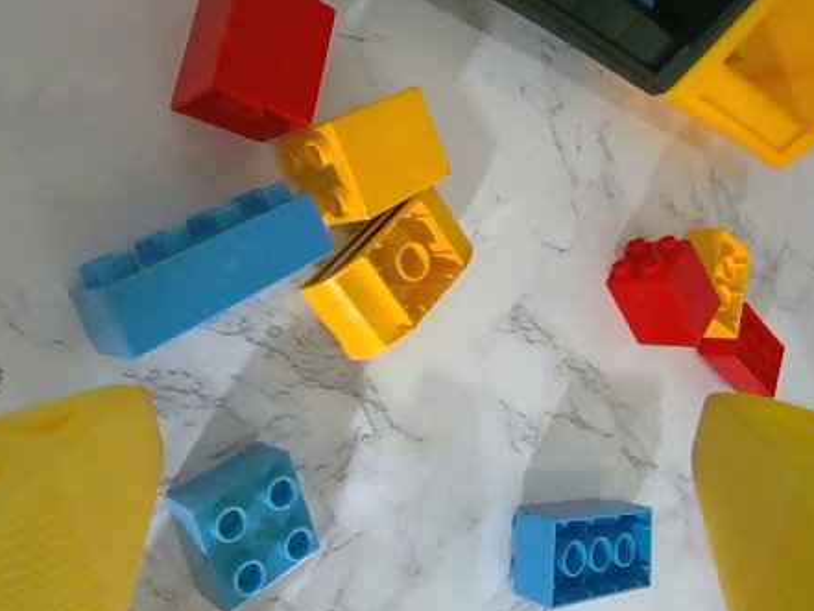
Along where the gripper points, the separation between its tips and the legos seen at column 580, row 552 is 0.108 m.
The sideways correction needed to align the end effector with the legos seen at column 580, row 552 is 0.059 m right.
